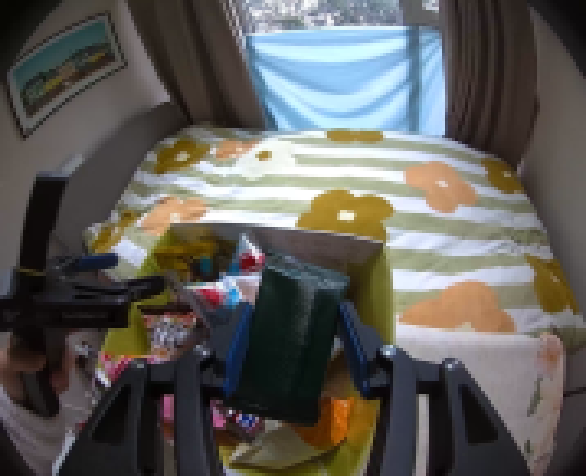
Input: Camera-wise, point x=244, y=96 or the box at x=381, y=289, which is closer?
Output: The box at x=381, y=289
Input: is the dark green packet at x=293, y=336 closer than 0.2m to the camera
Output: Yes
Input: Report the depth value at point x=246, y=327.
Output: 0.097m
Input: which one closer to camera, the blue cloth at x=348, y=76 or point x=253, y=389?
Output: Point x=253, y=389
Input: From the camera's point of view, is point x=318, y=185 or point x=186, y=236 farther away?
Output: Point x=318, y=185
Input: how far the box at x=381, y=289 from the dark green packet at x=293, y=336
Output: 0.125m
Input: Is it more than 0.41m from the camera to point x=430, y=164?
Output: Yes
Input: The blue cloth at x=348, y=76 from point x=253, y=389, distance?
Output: 1.365m
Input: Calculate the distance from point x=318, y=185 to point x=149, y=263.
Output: 0.619m
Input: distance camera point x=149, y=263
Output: 0.279m
